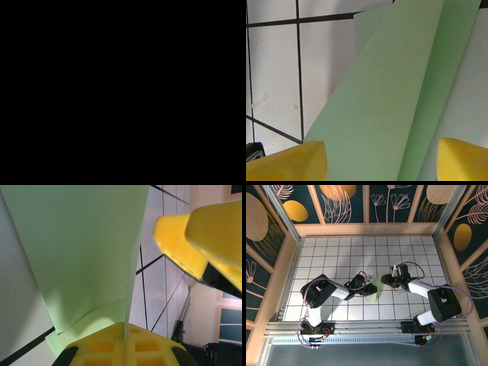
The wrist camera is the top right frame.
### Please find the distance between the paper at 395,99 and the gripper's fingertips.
5 centimeters

